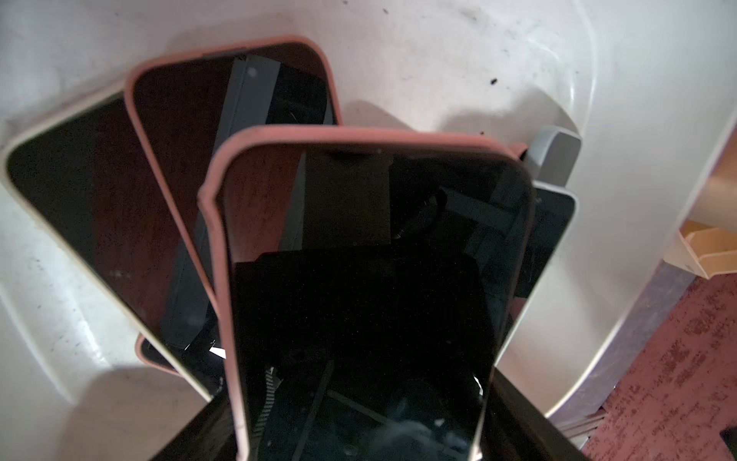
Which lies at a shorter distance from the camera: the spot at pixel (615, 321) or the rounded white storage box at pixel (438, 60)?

The rounded white storage box at pixel (438, 60) is nearer the lens.

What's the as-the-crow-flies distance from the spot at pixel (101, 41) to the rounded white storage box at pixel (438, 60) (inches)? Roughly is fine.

About 6 inches, straight-line.

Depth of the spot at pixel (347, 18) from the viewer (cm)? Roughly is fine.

About 12 centimetres from the camera.

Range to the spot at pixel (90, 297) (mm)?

The depth is 125 millimetres.

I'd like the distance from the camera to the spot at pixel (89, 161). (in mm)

Somewhere near 92 millimetres.

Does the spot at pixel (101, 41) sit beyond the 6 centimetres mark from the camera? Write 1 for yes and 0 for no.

1

